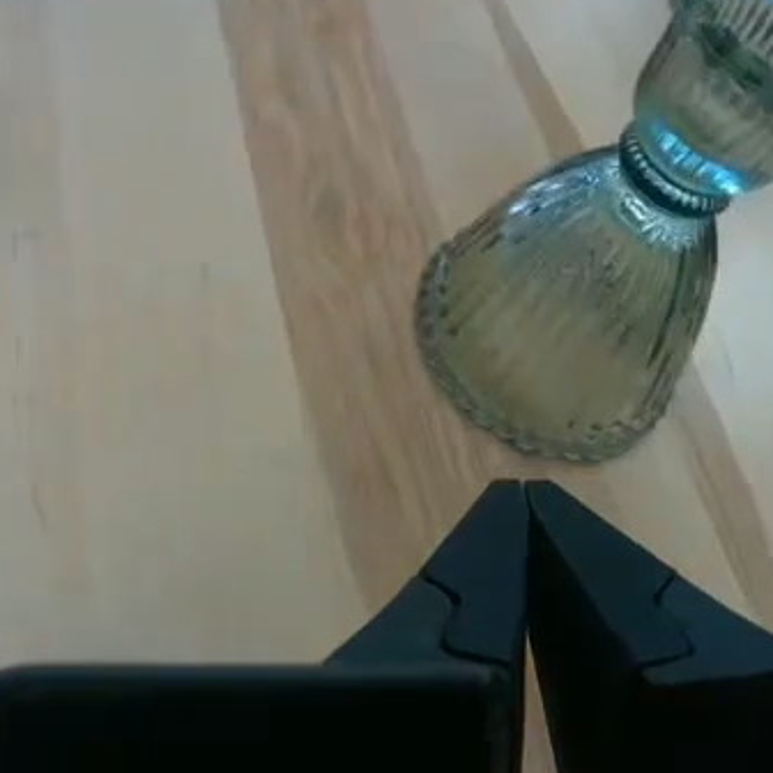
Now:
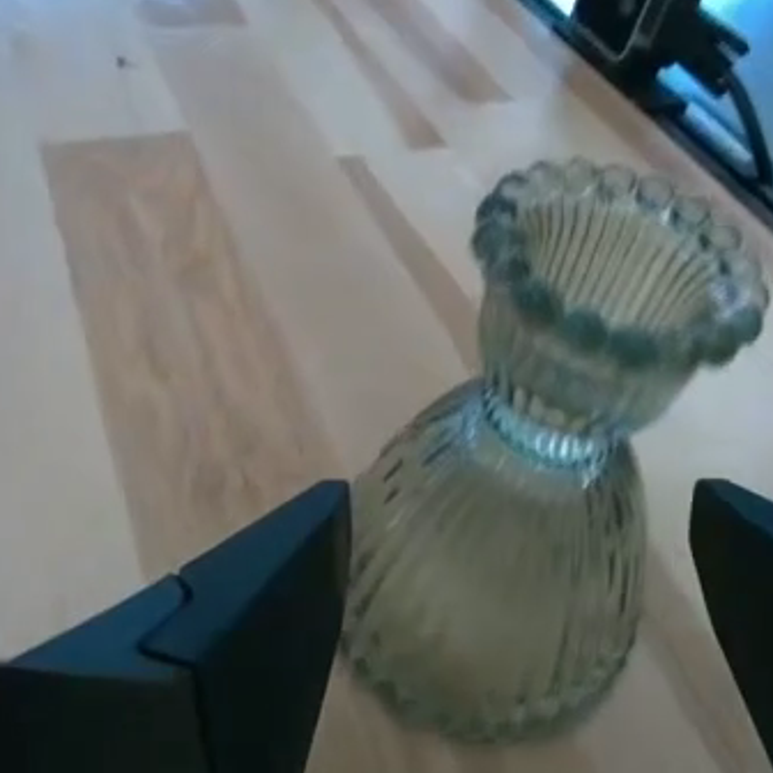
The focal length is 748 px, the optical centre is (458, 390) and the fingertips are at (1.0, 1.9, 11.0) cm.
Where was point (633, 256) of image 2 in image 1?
out of view
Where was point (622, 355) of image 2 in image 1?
out of view
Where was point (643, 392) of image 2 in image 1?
out of view
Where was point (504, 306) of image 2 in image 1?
[689, 41]
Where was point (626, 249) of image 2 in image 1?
out of view
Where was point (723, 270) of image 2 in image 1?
out of view
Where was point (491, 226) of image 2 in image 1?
out of view
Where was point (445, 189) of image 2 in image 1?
[558, 15]
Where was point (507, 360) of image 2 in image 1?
[663, 103]
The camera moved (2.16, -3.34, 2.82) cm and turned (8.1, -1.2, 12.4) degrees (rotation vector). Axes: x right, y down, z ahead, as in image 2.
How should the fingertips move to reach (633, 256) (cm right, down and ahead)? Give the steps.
In image 1: out of view, so can't triangulate
Depth ≈ 11.2 cm
Right of the camera = (x - centre x) × depth / focal length = (633 - 458) × 11.2 / 748 = 2.6 cm
Down from the camera = (y - centre y) × depth / focal length = (256 - 390) × 11.2 / 748 = -2.0 cm
Offset = (right, down, depth) - fingertips = (2.6, -2.0, 11.2) - (1.0, 1.9, 11.0) = (1.6, -3.9, 0.2) cm
Is that point where the fingertips would close? no
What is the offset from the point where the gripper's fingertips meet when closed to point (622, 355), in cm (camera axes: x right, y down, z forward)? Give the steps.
In image 1: out of view, so can't triangulate
Depth ≈ 9.4 cm
Right of the camera = (x - centre x) × depth / focal length = (622 - 458) × 9.4 / 748 = 2.1 cm
Down from the camera = (y - centre y) × depth / focal length = (355 - 390) × 9.4 / 748 = -0.4 cm
Offset = (right, down, depth) - fingertips = (2.1, -0.4, 9.4) - (1.0, 1.9, 11.0) = (1.1, -2.3, -1.6) cm
Is that point where the fingertips would close? no
